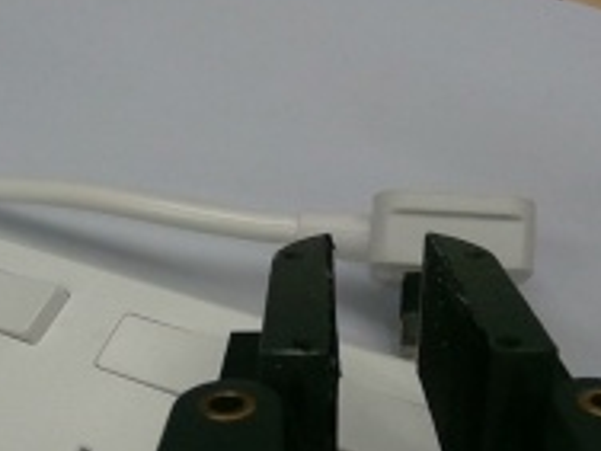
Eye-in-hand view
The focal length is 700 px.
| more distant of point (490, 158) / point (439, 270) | point (490, 158) |
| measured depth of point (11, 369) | 14.5 centimeters |
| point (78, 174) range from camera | 21.5 centimeters |
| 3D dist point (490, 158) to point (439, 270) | 11.3 centimeters |
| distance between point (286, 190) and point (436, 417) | 11.3 centimeters |
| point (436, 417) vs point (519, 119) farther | point (519, 119) |
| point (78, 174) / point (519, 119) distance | 13.6 centimeters |
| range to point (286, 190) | 20.2 centimeters |
